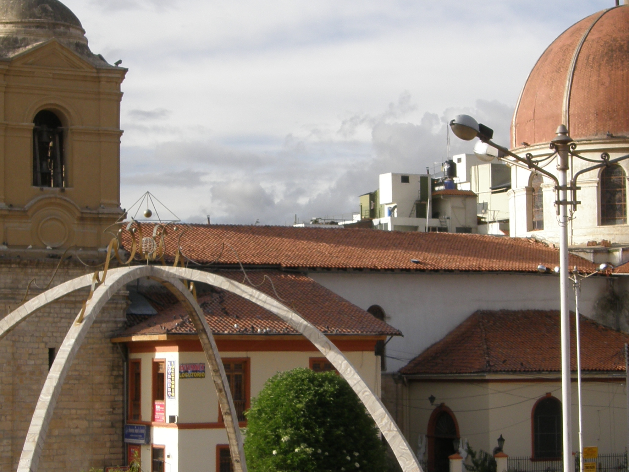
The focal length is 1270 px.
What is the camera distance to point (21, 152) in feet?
119

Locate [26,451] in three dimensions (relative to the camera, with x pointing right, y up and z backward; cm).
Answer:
(-387, -290, -1710)

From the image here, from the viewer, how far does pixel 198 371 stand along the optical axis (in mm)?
34826

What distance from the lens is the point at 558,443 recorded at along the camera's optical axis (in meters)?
40.4

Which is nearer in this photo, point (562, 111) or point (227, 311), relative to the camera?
point (227, 311)

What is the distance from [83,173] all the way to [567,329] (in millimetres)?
22170

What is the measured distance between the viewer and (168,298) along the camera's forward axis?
38408 millimetres

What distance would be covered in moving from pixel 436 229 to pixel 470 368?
1351 inches

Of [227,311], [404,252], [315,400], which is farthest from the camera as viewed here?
[404,252]

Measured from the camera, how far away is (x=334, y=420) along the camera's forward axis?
28.0 meters

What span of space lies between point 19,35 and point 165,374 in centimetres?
1074

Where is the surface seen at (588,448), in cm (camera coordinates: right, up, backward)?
(833, -644, -3841)

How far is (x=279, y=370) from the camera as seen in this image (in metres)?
36.1

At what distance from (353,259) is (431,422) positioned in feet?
19.5

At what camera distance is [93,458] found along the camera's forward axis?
36.5 metres

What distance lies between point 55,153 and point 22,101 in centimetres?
190

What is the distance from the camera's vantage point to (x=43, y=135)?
122ft

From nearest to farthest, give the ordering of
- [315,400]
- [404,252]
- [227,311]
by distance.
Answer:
1. [315,400]
2. [227,311]
3. [404,252]

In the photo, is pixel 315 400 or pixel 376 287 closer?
pixel 315 400

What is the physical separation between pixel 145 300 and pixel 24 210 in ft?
15.7

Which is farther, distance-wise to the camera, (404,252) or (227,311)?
(404,252)

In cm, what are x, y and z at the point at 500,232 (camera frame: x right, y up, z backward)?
(1053, 20, -7155)

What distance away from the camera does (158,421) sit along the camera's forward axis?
3543 centimetres
